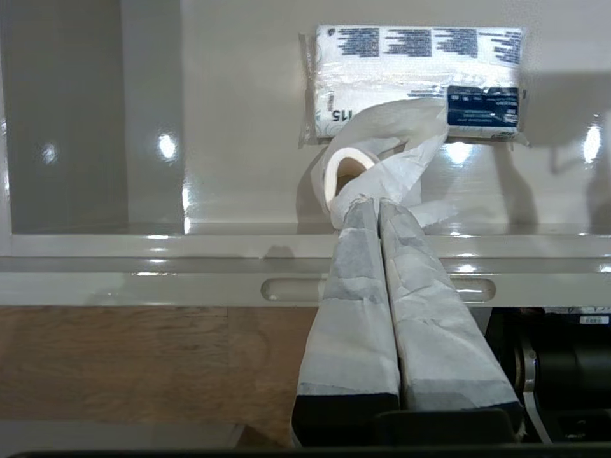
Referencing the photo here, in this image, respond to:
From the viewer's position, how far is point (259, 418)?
855mm

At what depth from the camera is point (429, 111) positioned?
32.4 centimetres

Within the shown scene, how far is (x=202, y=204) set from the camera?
43.1 cm

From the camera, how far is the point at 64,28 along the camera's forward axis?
0.348 metres

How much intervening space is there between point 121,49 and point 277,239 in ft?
0.943

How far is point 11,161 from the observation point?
12.02 inches

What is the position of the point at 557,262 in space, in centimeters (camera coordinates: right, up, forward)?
(14.4, -1.9, 22.6)

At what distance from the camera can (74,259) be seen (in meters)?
0.281

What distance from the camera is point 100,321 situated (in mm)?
878

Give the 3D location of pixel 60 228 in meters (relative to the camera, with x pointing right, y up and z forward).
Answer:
(-0.197, 0.000, 0.350)

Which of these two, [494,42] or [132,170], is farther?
[132,170]

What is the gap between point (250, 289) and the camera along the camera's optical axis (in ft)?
0.725

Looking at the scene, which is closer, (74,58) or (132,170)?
(74,58)

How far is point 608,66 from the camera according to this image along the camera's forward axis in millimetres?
389

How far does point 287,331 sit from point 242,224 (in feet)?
1.530

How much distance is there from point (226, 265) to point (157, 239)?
0.224 feet

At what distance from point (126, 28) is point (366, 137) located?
0.275 m

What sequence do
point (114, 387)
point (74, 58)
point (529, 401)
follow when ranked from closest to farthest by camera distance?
point (74, 58) → point (529, 401) → point (114, 387)

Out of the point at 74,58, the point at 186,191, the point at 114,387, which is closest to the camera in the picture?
the point at 74,58

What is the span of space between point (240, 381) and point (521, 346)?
0.540m

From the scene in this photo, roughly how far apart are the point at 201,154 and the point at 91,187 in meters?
0.103

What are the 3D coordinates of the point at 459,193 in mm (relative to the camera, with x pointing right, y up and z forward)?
(156, 36, 410)

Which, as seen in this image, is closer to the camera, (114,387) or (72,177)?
(72,177)
